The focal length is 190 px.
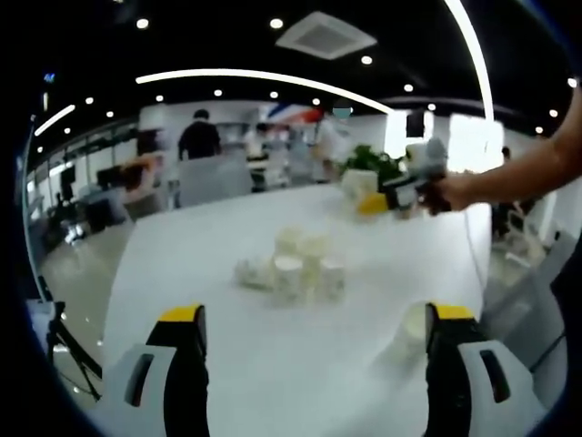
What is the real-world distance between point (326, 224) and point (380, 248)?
0.241 meters

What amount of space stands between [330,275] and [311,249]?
0.077 m

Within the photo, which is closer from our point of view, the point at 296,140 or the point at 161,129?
the point at 161,129

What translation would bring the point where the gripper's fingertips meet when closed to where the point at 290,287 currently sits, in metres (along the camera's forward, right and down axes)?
(0.209, -0.033, 0.062)

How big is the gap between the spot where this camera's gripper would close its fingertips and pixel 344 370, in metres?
0.196

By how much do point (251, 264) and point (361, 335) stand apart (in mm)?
251

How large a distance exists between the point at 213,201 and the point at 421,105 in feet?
18.092

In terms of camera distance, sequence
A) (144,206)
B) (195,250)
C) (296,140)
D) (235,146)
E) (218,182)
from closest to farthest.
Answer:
(195,250) < (218,182) < (144,206) < (235,146) < (296,140)

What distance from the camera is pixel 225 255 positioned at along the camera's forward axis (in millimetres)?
502

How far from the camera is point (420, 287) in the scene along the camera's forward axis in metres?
0.387

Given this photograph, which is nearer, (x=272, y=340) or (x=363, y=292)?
(x=272, y=340)

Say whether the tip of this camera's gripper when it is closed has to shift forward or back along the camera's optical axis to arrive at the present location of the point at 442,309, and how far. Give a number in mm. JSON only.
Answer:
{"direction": "back", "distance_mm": 40}

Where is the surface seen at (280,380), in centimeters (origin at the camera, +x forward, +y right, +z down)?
(20.3, -4.2, 21.7)

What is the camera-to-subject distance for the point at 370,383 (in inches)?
7.64

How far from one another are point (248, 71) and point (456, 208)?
12.837 feet

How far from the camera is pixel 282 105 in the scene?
182.54 inches

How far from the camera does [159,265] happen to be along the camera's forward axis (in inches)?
16.44

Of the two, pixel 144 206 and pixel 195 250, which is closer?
pixel 195 250

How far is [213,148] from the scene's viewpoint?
201.3 cm

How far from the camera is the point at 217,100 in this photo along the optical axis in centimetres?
371.8

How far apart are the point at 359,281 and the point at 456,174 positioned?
31.0 centimetres

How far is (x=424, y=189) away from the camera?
27.7cm

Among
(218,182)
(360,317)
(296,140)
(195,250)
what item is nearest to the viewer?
(360,317)

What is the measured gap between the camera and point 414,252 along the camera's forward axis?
538mm

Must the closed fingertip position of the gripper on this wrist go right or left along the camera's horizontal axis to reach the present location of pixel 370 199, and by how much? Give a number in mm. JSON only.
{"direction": "right", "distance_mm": 100}

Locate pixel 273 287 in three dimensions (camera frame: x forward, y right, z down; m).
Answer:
(0.375, -0.075, 0.128)

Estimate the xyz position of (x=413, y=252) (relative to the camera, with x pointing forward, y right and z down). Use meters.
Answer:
(0.538, 0.319, 0.089)
